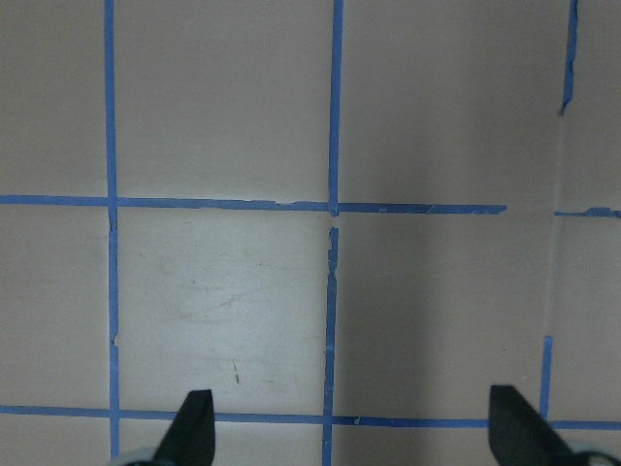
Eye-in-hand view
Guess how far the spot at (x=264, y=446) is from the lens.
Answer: 0.513 metres
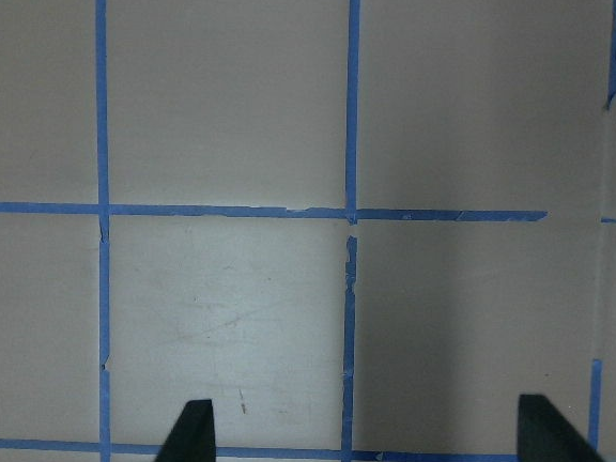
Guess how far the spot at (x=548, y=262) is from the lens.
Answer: 0.471 metres
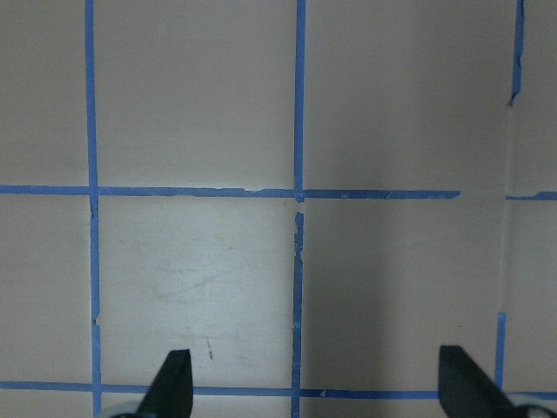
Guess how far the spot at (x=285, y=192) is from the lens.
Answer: 0.470 metres
